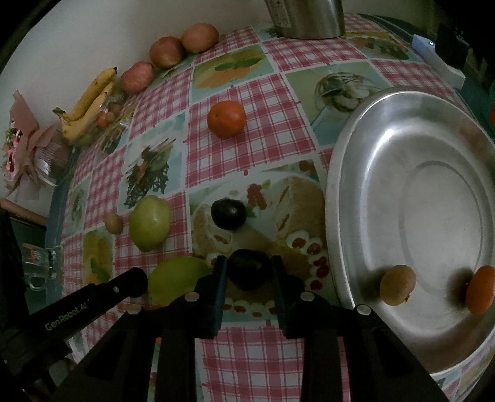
Mirror this picture across its horizontal midline: is the brown fruit at [398, 282] now left or right of centre?
Options: left | right
-> right
The brown fruit at [398, 282] would linger in the frame longest under a pan in which direction, right or left?
Options: right | left
-> right
Would the lens need a shorter focus distance for the dark fruit at [229, 214] than for the brown fruit at [398, 282]?
Options: yes | no
-> no
